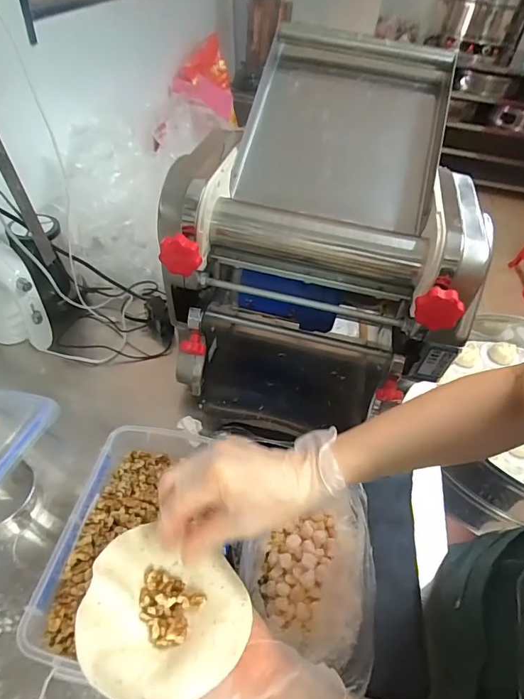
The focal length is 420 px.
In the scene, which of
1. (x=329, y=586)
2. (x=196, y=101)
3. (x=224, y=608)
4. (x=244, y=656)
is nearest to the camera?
(x=244, y=656)

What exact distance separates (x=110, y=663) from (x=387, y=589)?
13.63 inches

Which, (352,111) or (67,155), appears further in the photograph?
(67,155)

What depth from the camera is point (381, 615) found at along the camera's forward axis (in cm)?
50.4

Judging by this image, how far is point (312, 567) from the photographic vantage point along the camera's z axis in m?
0.502

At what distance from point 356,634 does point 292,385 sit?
1.247 ft

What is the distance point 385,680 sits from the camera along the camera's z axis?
45.8 cm

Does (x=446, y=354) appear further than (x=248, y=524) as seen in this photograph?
Yes

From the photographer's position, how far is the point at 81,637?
0.312 m

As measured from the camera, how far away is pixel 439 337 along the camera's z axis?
479 millimetres

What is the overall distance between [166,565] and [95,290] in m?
0.581

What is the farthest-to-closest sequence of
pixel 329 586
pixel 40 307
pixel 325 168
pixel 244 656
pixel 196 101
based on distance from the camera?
pixel 196 101, pixel 40 307, pixel 325 168, pixel 329 586, pixel 244 656

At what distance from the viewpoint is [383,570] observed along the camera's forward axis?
1.767ft

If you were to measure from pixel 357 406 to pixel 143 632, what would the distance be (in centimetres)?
49.3

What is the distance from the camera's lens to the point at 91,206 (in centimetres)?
73.3

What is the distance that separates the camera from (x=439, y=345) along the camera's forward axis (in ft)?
1.601

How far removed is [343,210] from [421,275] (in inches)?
6.41

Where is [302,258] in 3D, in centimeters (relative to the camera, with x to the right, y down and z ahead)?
(4.7, -10.6, 49.3)

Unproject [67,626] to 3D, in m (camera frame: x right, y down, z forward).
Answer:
(-0.195, 0.278, 0.427)

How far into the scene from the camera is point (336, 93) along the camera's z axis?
1.936 ft

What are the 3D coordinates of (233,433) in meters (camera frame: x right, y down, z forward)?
(-0.043, 0.127, 0.642)

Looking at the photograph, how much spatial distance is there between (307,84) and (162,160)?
1.276 ft

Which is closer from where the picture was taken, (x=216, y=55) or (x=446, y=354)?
(x=446, y=354)
